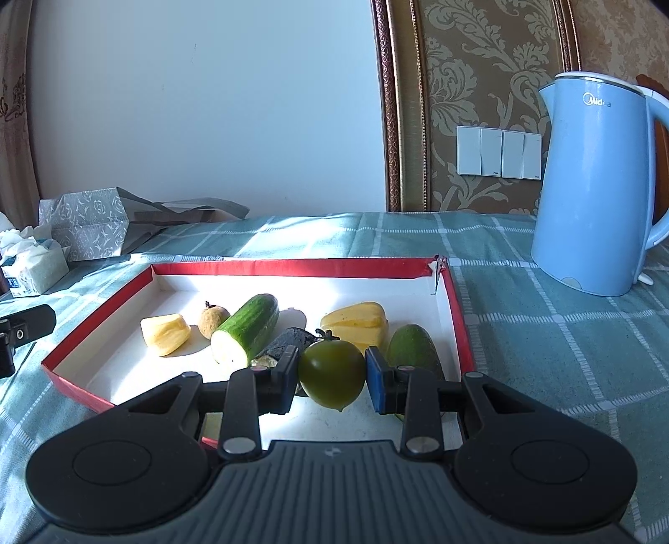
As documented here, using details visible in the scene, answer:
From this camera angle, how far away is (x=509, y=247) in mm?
352

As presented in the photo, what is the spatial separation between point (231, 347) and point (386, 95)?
1.526 feet

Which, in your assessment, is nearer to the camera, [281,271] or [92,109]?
[281,271]

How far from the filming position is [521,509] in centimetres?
3.4

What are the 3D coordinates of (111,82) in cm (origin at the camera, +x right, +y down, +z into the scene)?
(-61.4, -54.7, 58.4)

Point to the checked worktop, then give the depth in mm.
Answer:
(543, 334), 211 mm

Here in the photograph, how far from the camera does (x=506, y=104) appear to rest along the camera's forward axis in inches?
17.09

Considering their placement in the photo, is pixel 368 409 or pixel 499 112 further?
pixel 499 112

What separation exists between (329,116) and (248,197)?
0.259 metres

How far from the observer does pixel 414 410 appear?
0.230 feet

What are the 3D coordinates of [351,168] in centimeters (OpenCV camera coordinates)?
(4.2, -22.4, 61.0)

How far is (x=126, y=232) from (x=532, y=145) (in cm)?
72.6

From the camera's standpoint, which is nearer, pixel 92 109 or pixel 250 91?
pixel 250 91

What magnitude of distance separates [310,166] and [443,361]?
0.529m

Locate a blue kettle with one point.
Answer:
[598, 188]

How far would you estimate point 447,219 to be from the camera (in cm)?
45.4

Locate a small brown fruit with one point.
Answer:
[212, 319]

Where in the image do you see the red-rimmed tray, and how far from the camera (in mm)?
[289, 266], 298 mm

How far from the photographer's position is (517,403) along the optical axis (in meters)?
0.067

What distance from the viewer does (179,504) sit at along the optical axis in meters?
0.037

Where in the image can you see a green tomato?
(332, 373)

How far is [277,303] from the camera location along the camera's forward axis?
25.3 centimetres
